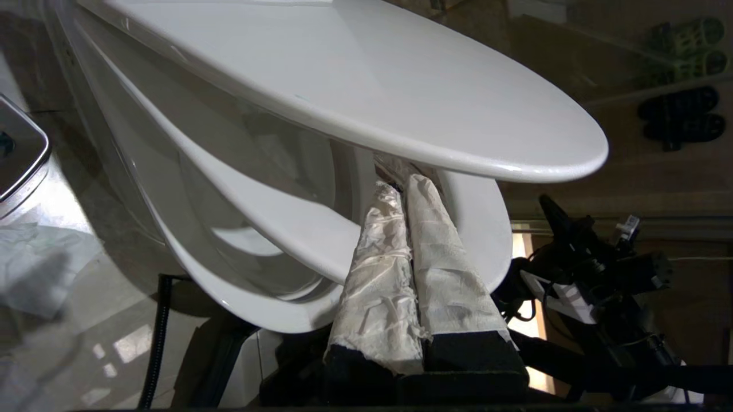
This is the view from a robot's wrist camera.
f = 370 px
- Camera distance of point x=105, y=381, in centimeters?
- About 74.0 centimetres
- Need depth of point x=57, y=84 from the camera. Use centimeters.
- About 72.0 centimetres
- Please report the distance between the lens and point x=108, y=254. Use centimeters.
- About 75.5 centimetres
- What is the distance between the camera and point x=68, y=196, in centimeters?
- About 71.9 centimetres
